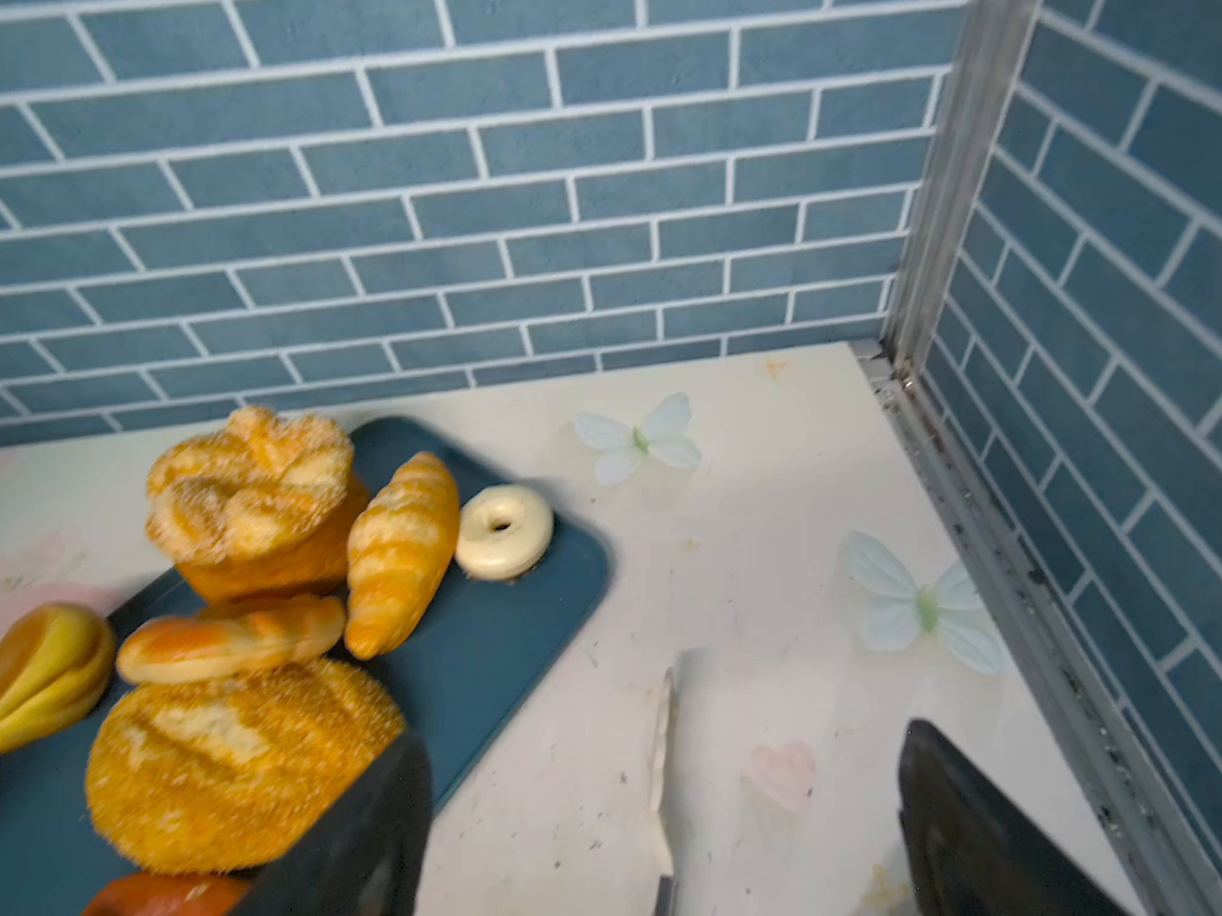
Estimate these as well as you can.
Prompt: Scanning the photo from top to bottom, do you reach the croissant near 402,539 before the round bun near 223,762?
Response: yes

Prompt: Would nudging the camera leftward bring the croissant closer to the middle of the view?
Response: yes

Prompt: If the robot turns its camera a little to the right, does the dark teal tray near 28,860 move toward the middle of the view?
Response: no

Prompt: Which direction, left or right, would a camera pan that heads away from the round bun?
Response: right

